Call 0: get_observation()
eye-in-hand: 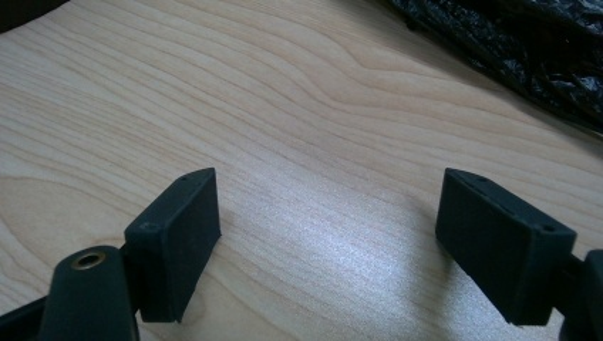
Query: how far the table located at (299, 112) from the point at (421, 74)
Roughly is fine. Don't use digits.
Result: Six centimetres.
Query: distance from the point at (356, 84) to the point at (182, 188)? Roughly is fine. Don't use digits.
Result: Nine centimetres.
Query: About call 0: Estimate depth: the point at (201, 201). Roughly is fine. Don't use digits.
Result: Eight centimetres.
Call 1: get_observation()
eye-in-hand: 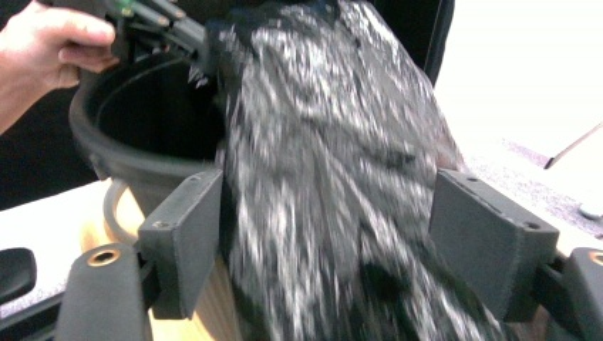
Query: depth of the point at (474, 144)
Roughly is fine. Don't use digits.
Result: One hundred seventy-nine centimetres.
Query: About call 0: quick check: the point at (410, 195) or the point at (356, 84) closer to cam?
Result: The point at (410, 195).
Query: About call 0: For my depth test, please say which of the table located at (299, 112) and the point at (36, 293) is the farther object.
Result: The table located at (299, 112).
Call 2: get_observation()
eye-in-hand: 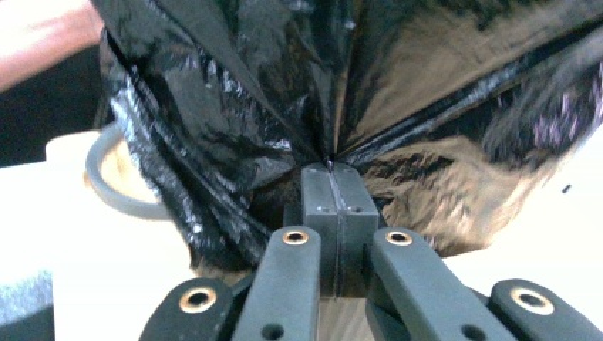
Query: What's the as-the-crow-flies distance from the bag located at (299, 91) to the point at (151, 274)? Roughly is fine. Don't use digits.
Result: Twenty-five centimetres.
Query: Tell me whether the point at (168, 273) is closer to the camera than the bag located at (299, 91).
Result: No.
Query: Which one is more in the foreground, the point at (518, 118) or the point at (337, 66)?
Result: The point at (337, 66).
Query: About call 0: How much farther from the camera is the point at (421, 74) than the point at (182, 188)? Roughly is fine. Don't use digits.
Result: Six centimetres.
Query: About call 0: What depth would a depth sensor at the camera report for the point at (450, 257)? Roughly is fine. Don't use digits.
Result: Ten centimetres.
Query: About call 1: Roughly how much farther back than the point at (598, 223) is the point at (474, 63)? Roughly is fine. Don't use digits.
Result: Fifty-one centimetres.
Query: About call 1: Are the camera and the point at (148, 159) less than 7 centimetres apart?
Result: No.
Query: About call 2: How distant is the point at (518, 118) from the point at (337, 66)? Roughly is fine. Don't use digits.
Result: Eight centimetres.
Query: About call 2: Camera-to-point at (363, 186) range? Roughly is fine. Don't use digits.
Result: Ten centimetres.
